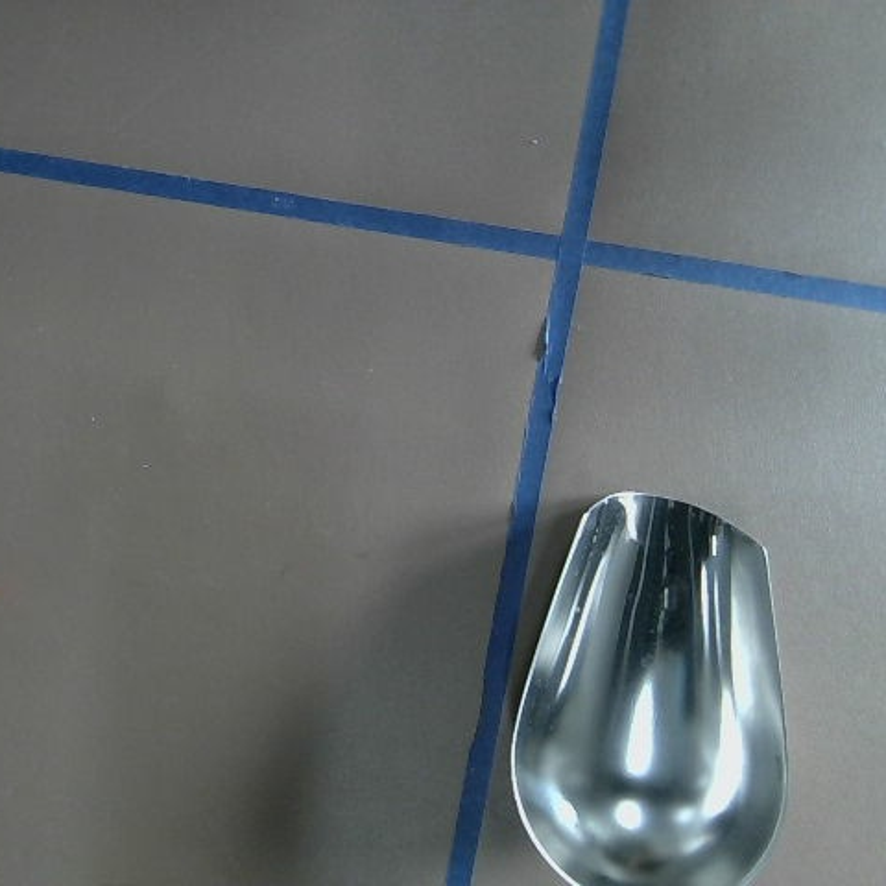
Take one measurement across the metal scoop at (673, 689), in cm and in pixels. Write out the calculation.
Physical span ≈ 9.8 cm
Endpoints: (525, 689), (779, 689)
Apparent span = 779 − 525 = 254 px
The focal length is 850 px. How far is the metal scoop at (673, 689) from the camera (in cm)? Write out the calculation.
Depth = focal length × physical span / apparent span = 850 × 9.8 / 254 = 32.8 cm
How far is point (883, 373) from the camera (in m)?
0.343
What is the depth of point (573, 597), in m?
0.331
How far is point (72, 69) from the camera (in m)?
0.364
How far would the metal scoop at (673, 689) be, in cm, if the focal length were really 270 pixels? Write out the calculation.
Depth = focal length × physical span / apparent span = 270 × 9.8 / 254 = 10.4 cm
